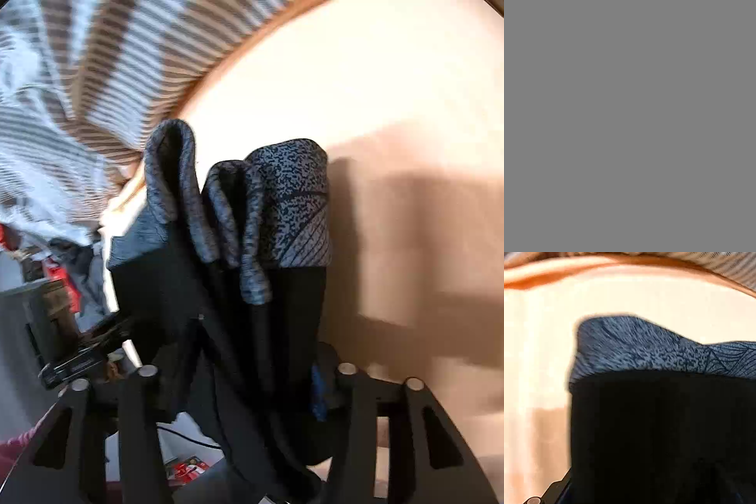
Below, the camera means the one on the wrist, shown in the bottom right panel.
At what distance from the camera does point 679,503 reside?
0.087 m

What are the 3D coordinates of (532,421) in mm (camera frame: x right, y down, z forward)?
(-93, 37, 165)

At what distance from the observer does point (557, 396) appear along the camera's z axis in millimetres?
172

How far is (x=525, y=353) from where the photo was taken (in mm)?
185

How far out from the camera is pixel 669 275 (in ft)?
0.811

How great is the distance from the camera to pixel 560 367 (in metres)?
0.182

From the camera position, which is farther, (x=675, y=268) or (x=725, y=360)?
(x=675, y=268)

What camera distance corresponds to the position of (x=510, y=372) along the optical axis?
17.5cm

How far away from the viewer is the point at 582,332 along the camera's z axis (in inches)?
4.62

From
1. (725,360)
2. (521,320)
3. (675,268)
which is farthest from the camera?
(675,268)

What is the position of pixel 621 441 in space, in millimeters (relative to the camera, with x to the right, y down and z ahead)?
(-5, 32, 95)

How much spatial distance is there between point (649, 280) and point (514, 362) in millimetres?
192

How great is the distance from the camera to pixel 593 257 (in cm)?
22.8

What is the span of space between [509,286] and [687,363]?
24.8cm

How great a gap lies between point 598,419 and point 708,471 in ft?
0.227

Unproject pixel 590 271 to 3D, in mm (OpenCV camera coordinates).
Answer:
(-55, -146, 232)

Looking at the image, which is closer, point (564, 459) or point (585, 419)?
point (585, 419)

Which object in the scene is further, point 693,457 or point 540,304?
point 540,304

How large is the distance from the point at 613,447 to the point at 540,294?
0.213m

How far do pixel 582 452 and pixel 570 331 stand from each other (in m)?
0.143

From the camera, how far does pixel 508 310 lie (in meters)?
0.197

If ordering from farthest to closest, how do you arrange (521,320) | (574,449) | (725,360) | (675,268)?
1. (675,268)
2. (521,320)
3. (725,360)
4. (574,449)

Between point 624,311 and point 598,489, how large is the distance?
0.185 metres
